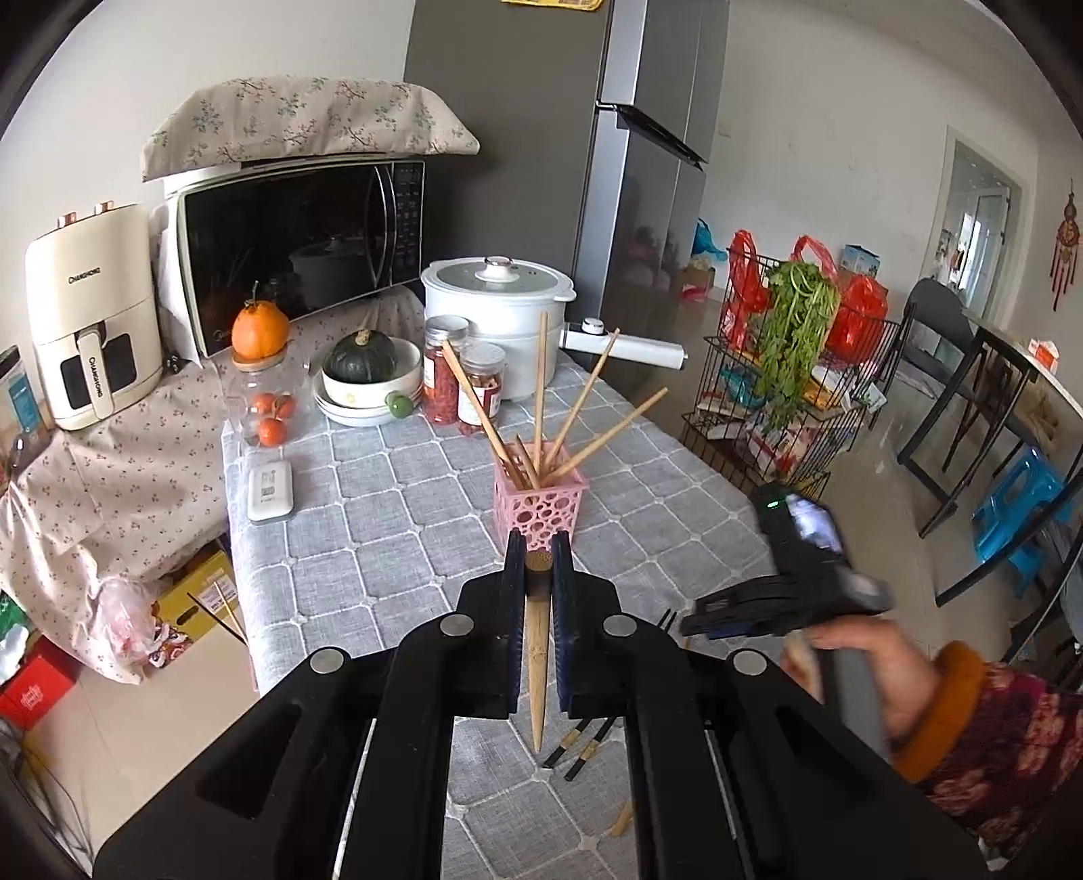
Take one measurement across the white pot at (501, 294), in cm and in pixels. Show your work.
Physical size ≈ 20.9 cm
Edges: (426, 304), (559, 342)
Apparent size = √((559 - 426)² + (342 - 304)²) = 138 px
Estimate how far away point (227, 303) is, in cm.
44.0
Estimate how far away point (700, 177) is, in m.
1.103
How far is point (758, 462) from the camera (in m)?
0.716
